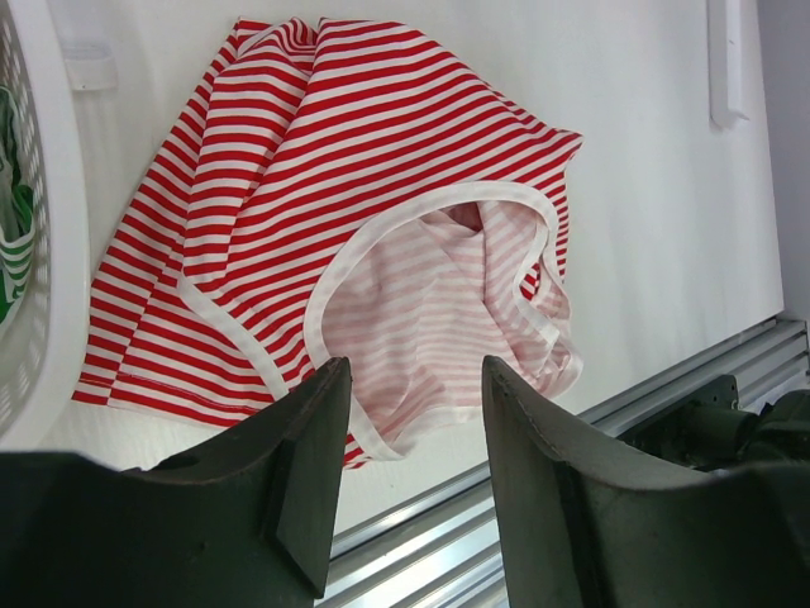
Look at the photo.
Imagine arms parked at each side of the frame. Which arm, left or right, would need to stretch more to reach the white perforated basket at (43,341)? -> Right.
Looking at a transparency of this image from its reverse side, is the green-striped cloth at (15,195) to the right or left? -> Right.
